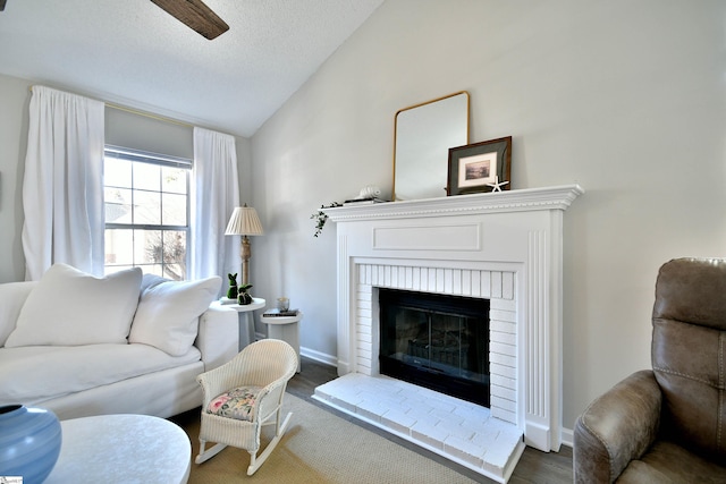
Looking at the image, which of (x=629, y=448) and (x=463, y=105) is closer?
(x=629, y=448)

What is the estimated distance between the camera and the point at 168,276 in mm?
3312

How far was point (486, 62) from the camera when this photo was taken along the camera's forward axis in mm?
2125

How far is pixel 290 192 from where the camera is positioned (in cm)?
340

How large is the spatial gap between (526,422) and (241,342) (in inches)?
103

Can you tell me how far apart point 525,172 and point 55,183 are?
3.57 meters

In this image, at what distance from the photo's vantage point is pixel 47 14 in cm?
212

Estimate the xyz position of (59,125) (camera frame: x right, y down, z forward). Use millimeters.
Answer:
(-2468, -950, 2547)

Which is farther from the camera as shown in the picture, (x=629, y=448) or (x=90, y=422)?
(x=90, y=422)

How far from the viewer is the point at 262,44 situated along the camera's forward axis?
2.69 m

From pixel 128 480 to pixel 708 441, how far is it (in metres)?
1.99

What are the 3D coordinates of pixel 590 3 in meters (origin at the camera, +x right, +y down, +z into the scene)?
(1.28, -1.34, 1.77)

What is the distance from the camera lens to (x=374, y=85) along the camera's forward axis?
271cm

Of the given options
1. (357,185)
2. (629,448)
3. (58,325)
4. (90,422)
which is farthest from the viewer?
(357,185)

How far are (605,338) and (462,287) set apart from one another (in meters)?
0.81

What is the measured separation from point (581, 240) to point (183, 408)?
2610 millimetres

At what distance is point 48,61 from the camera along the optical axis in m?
2.41

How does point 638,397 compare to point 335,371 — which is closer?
point 638,397

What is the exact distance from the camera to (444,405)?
83.3 inches

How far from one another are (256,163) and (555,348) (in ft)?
11.5

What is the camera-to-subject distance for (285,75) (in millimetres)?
3084

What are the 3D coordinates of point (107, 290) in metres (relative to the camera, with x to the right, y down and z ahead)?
(-1.64, 0.31, 2.01)

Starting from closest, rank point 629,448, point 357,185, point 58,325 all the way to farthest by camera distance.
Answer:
point 629,448 < point 58,325 < point 357,185
